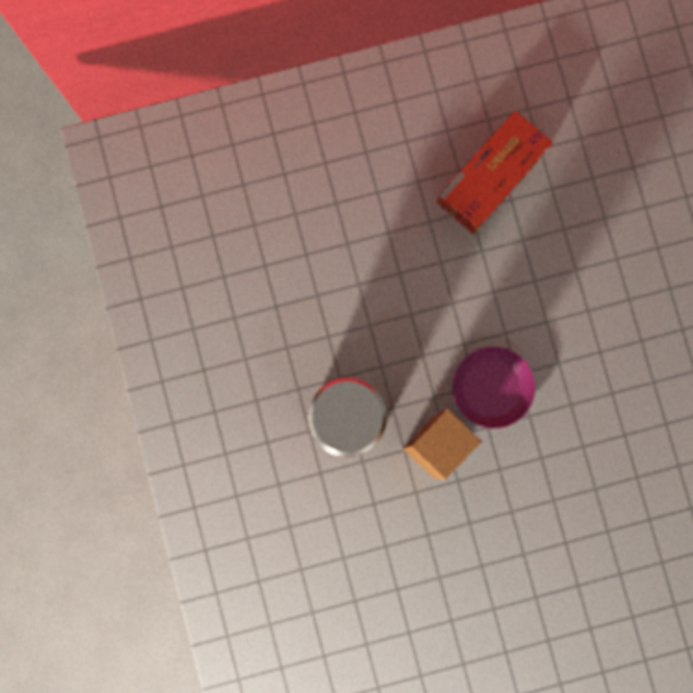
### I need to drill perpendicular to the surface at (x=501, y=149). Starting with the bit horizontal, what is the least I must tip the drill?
90 degrees

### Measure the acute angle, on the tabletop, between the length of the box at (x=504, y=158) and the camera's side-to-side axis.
49 degrees

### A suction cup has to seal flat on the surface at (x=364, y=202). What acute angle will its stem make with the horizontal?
90 degrees

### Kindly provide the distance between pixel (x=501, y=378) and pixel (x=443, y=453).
17.3 cm

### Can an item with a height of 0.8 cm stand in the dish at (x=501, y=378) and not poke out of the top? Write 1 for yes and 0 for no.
1

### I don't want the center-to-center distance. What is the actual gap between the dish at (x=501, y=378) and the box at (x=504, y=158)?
11.9 cm

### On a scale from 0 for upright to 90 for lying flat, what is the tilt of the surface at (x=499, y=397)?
90 degrees

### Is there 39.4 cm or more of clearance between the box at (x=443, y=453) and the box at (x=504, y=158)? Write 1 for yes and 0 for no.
0

